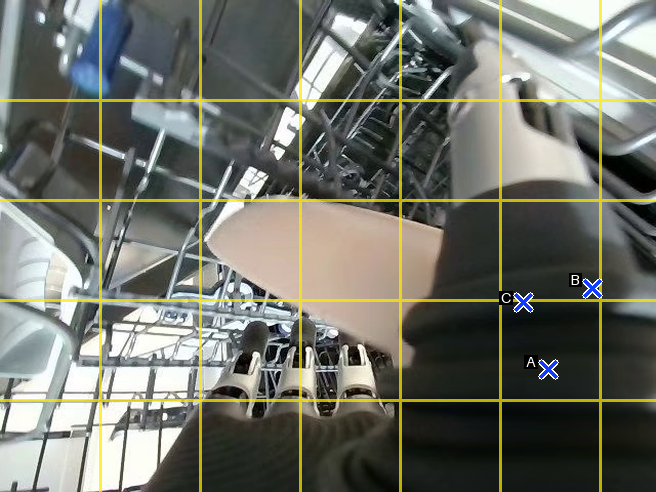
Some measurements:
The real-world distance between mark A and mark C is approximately 1.0 cm.
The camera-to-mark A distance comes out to 4.6 cm.
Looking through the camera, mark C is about 4.9 cm away.
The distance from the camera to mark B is 4.6 cm.
